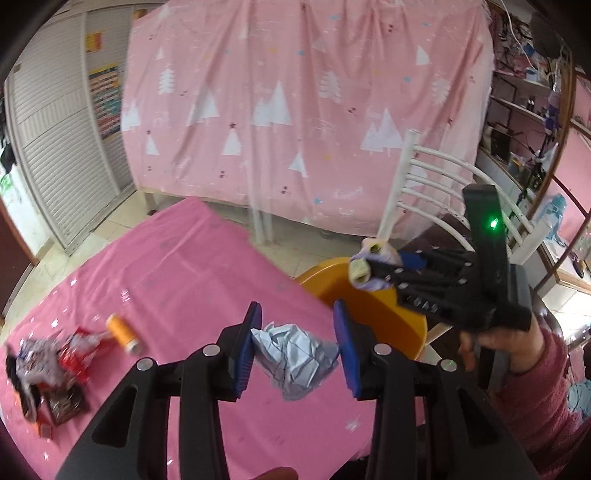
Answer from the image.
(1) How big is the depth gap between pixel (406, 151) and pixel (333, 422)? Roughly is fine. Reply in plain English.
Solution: The extra depth of pixel (406, 151) over pixel (333, 422) is 27 centimetres.
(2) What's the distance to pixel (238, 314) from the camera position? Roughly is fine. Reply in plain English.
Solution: The range from the camera to pixel (238, 314) is 20 centimetres.
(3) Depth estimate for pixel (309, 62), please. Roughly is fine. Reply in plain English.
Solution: The depth at pixel (309, 62) is 71 centimetres.
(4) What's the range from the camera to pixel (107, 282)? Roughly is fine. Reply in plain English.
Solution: Pixel (107, 282) sits 22 centimetres from the camera.
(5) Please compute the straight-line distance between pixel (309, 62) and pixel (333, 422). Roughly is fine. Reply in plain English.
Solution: Pixel (309, 62) and pixel (333, 422) sit about 109 centimetres from each other.
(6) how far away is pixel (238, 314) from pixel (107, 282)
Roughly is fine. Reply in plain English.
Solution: Between pixel (107, 282) and pixel (238, 314), the distance is 19 centimetres.
